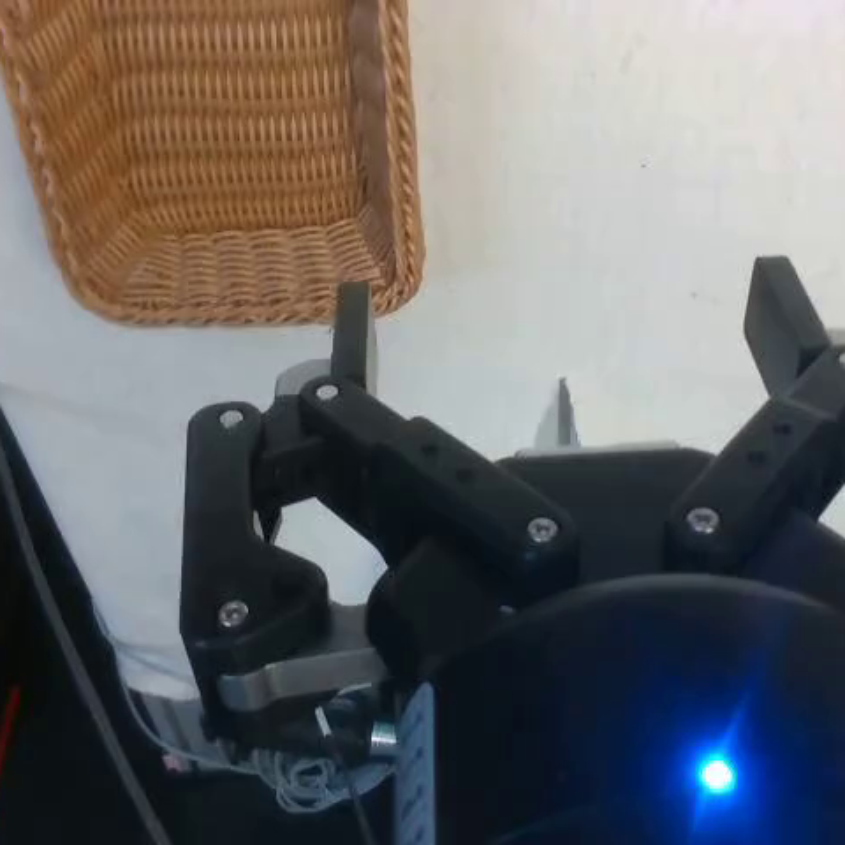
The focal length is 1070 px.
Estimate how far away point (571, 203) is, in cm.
61.6
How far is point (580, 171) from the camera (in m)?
0.601
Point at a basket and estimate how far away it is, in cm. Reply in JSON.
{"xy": [219, 148], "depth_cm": 57.4}
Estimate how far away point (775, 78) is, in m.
0.564
